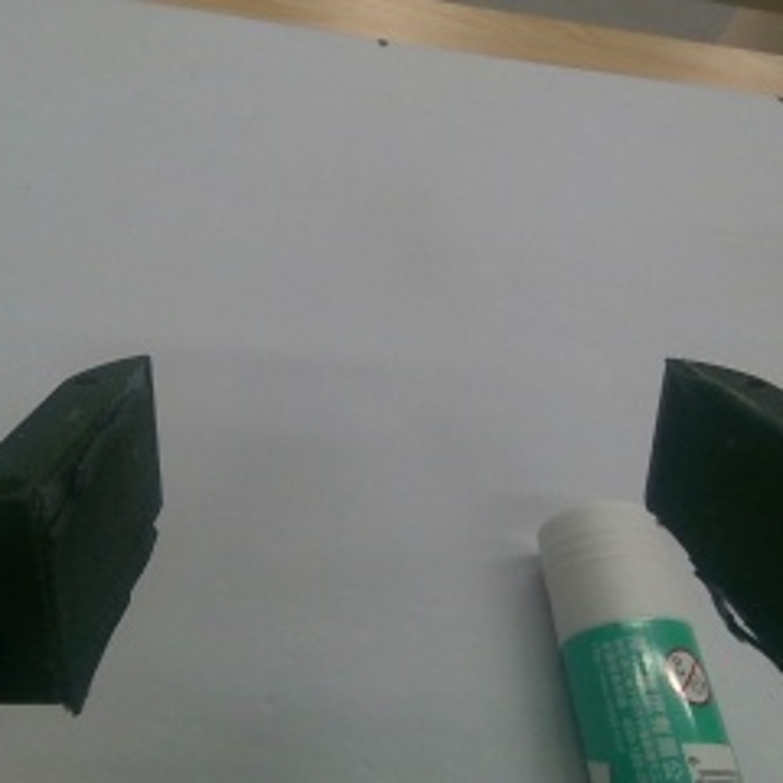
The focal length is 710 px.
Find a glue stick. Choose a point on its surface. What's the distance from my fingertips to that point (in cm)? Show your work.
Where the fingertips would meet: pixel (393, 438), depth: about 11.4 cm
Glue stick: pixel (650, 729), depth: about 12.5 cm
Forward = object depth - fingertip depth = 12.5 - 11.4 = 1.1 cm
Right of the fingertips: about 4.7 cm
Down from the fingertips: about 5.2 cm
Straight-line distance = sqrt(forward^2 + right^2 + down^2) = sqrt(1.1^2 + 4.7^2 + 5.2^2) = 7.1 cm
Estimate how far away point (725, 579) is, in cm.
8.9
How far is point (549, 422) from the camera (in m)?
0.194
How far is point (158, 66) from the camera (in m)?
0.274
